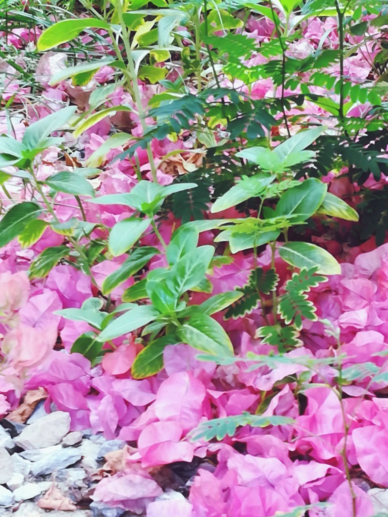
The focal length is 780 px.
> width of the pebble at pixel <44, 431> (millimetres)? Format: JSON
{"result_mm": 20}
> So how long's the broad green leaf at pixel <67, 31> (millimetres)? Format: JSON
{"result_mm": 56}
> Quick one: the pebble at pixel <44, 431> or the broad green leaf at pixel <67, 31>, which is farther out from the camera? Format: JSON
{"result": "broad green leaf"}
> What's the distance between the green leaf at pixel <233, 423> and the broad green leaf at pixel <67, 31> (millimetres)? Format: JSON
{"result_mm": 374}
